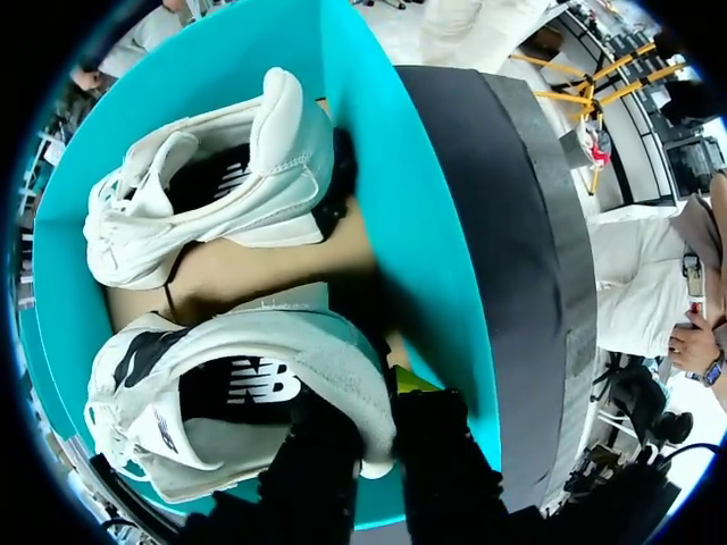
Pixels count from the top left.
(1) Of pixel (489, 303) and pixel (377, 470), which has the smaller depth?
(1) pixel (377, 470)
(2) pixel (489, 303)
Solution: (1) pixel (377, 470)
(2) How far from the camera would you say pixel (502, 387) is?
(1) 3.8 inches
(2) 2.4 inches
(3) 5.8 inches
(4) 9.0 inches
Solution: (4) 9.0 inches
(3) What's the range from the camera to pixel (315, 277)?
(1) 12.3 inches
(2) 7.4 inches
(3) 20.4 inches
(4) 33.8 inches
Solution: (2) 7.4 inches
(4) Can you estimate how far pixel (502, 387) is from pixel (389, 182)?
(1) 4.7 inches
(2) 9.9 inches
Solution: (2) 9.9 inches
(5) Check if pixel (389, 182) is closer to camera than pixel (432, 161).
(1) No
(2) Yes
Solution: (1) No
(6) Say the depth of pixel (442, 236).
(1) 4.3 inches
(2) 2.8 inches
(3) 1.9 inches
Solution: (2) 2.8 inches
